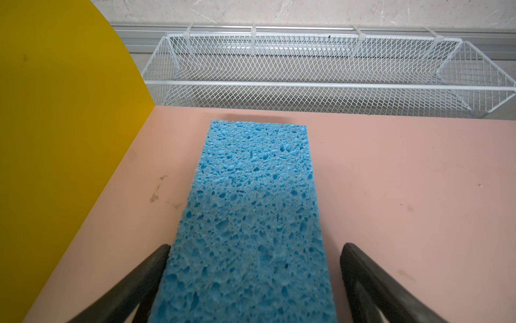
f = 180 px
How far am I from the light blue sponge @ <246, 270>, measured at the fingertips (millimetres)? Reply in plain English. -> The gap is 17 millimetres.
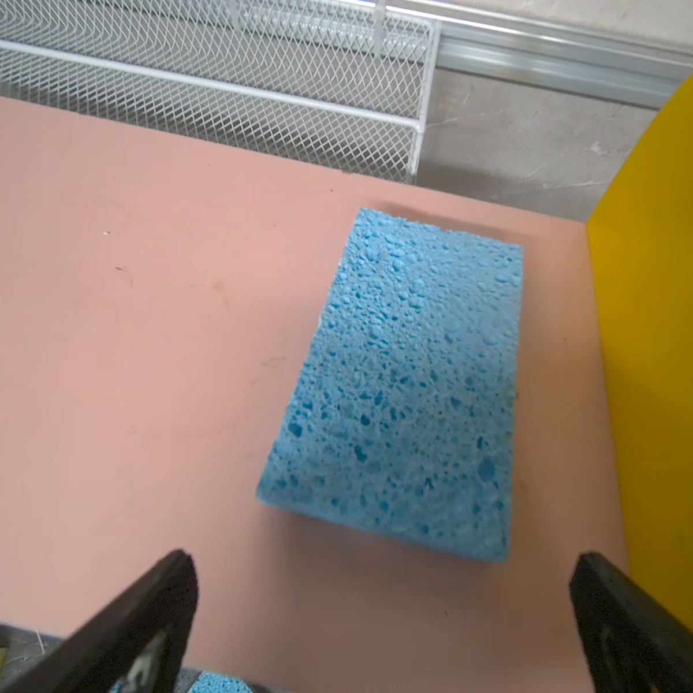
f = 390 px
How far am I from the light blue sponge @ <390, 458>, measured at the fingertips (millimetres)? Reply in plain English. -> The gap is 33 millimetres.
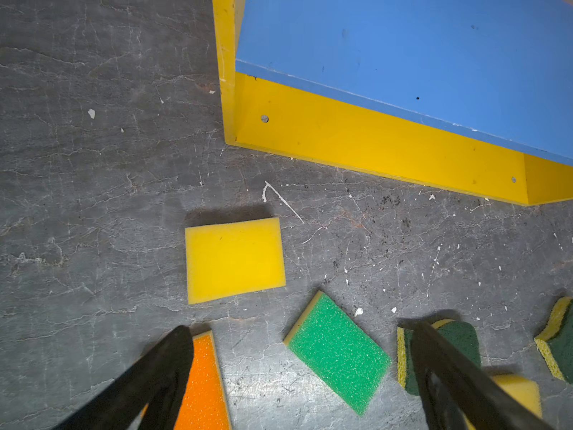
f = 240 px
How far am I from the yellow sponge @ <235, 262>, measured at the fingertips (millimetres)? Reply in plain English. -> The gap is 172 millimetres.
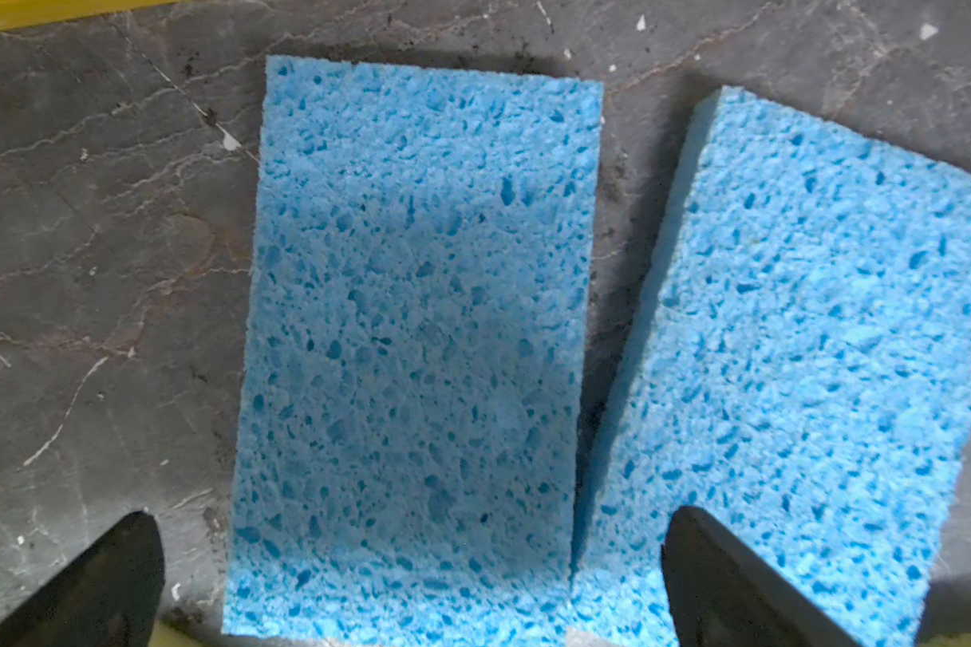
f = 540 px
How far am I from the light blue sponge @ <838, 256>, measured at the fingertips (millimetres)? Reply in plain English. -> The gap is 111 millimetres.
